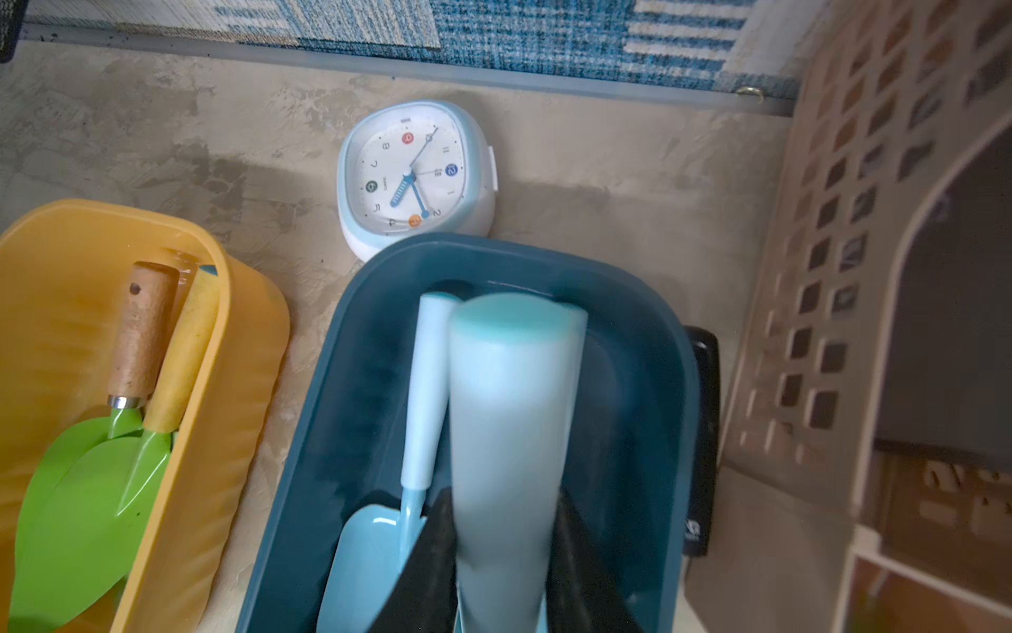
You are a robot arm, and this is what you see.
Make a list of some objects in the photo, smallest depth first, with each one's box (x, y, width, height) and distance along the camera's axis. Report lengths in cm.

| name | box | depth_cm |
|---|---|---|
| beige plastic basket | [686, 0, 326, 633] | 14.8 |
| black plastic object | [683, 327, 38, 230] | 17.5 |
| dark blue bin | [237, 234, 462, 399] | 19.0 |
| white alarm clock | [337, 101, 161, 160] | 21.6 |
| green shovel | [15, 262, 164, 306] | 22.4 |

